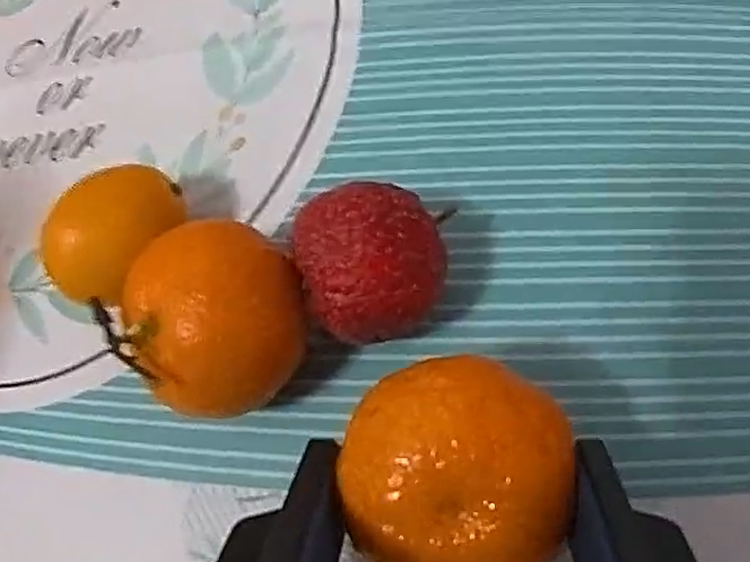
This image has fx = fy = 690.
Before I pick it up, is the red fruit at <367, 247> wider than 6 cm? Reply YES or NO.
NO
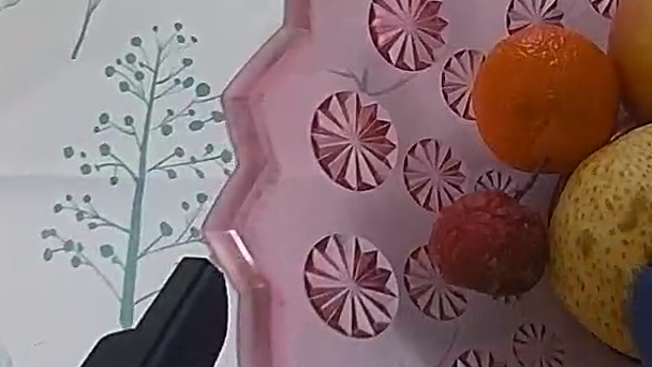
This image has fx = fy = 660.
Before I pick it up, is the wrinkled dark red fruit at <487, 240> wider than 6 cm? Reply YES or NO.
NO
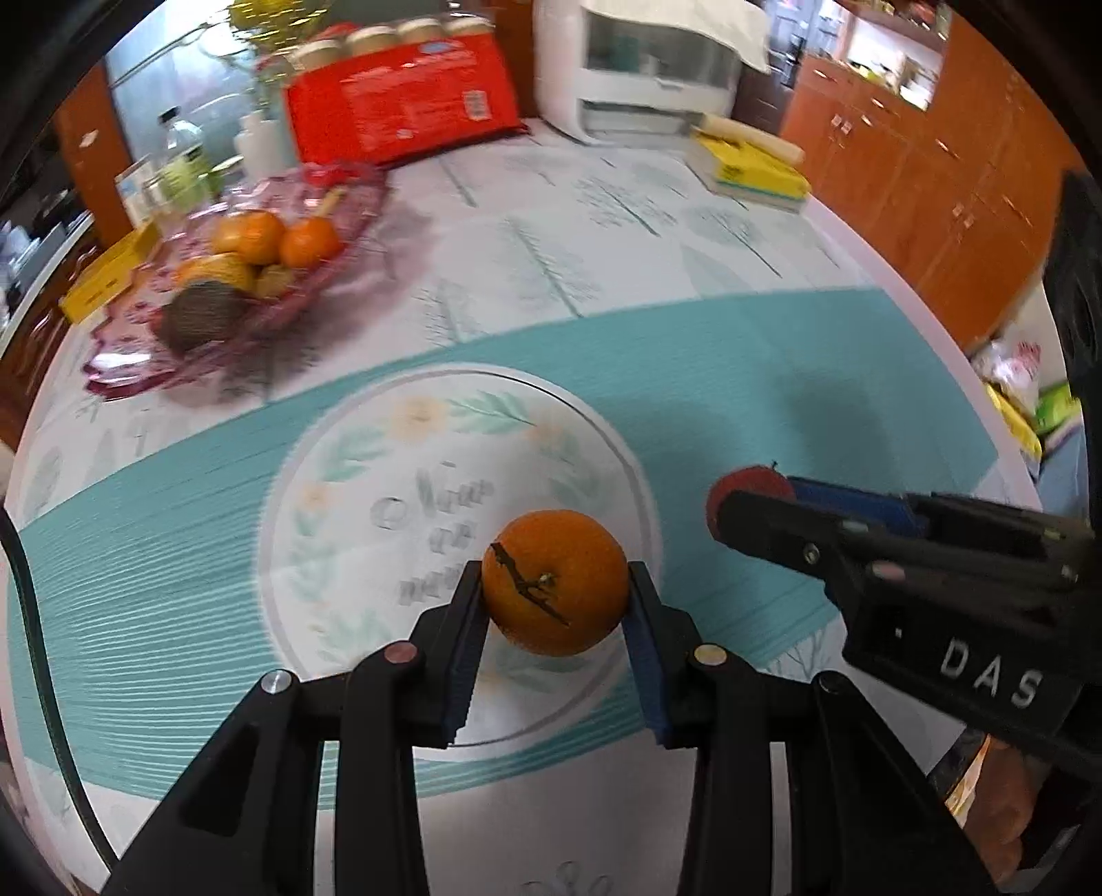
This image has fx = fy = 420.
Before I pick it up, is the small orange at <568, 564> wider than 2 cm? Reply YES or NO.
YES
